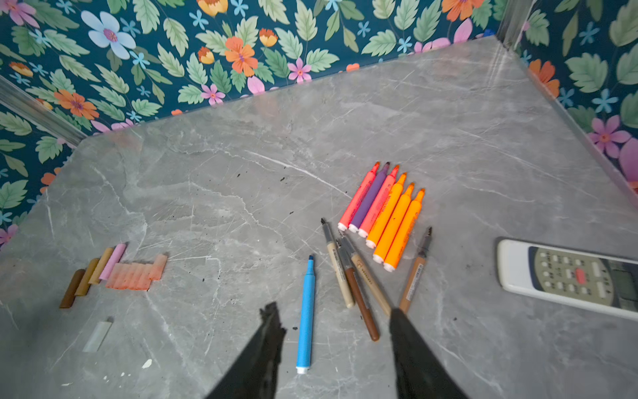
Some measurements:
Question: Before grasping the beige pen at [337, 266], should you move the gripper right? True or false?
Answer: True

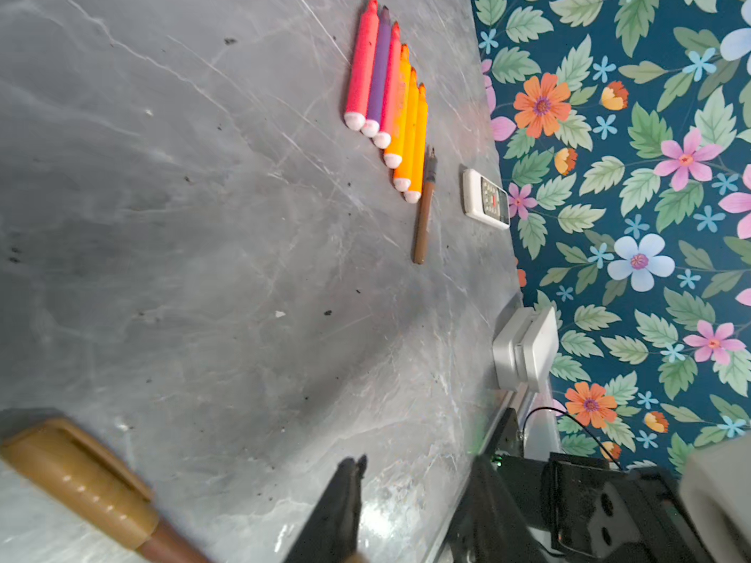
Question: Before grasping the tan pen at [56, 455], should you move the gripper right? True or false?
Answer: False

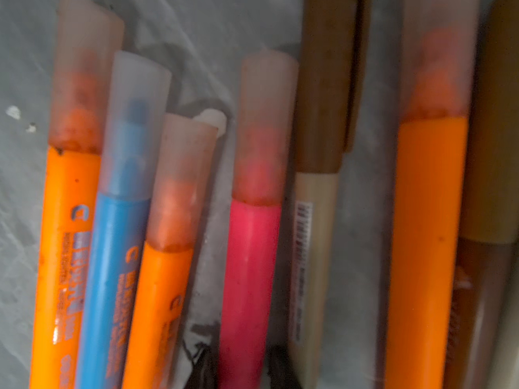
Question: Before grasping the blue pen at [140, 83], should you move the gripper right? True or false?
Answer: False

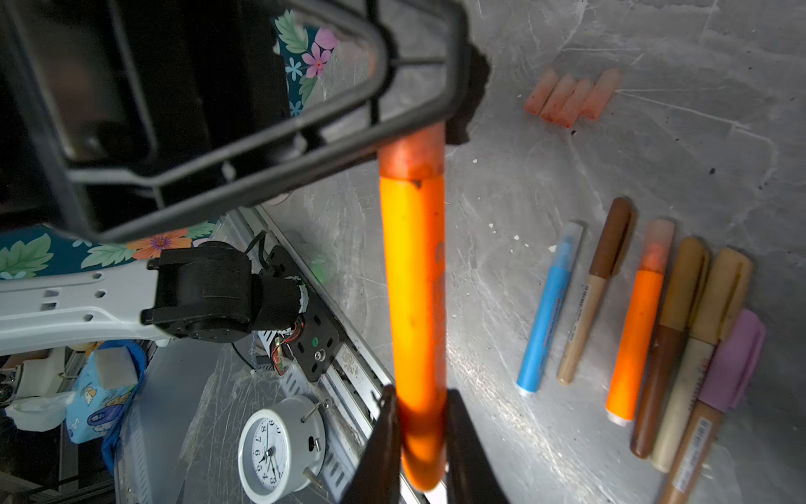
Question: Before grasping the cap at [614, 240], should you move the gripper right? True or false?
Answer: True

